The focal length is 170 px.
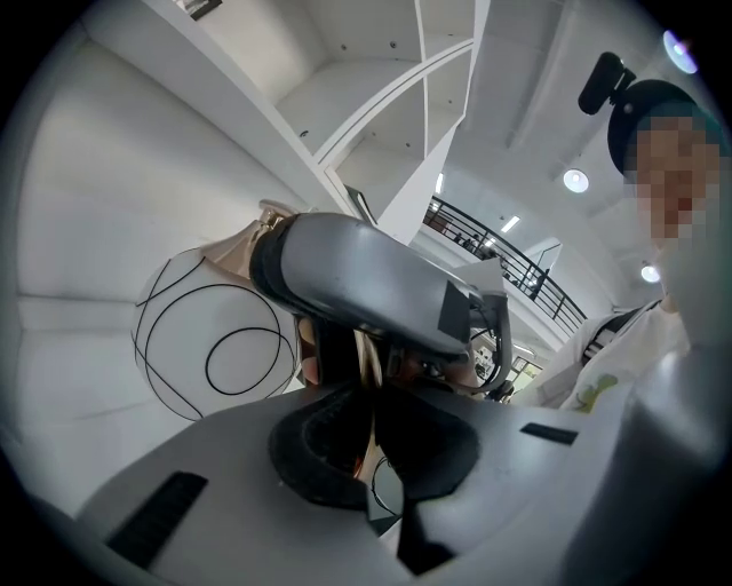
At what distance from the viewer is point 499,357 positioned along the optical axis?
0.089m

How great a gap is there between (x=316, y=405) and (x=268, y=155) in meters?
0.367

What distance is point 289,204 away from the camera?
46.5 centimetres

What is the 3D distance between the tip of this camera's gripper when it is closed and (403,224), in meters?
1.525

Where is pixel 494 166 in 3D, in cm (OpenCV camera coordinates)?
(306.3, -304.2, 304.5)

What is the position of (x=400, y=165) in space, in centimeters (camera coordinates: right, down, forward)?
(10.2, -39.0, 45.4)

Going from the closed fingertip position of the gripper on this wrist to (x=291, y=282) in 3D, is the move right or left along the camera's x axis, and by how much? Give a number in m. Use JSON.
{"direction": "left", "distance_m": 0.027}

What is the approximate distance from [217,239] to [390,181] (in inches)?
19.75

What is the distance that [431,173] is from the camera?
1.241 metres

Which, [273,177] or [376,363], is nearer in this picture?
[376,363]

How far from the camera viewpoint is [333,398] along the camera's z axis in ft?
0.240

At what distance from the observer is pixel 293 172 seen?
25.9 centimetres

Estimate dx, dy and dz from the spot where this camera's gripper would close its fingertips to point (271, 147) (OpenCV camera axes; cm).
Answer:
(-14.7, -26.5, 7.7)

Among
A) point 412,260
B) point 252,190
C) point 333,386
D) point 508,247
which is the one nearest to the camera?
point 412,260

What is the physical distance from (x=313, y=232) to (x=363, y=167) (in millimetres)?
588

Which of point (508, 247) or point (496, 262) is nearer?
point (496, 262)

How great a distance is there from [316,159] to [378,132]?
1.370 ft

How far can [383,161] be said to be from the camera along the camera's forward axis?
1.537ft

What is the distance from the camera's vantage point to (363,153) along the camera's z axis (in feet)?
1.599

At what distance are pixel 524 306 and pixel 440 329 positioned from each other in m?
5.044

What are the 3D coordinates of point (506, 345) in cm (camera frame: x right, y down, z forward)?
(8.6, 3.3, 8.8)

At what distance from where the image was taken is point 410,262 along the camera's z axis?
0.181 feet

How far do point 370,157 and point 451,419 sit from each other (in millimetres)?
652

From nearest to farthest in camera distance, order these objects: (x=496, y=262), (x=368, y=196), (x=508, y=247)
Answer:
(x=496, y=262)
(x=368, y=196)
(x=508, y=247)

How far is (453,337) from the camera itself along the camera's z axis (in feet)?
0.207

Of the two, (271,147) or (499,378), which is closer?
(499,378)

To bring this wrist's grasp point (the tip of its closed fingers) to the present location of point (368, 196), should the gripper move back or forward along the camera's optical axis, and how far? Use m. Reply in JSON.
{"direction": "forward", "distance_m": 0.364}
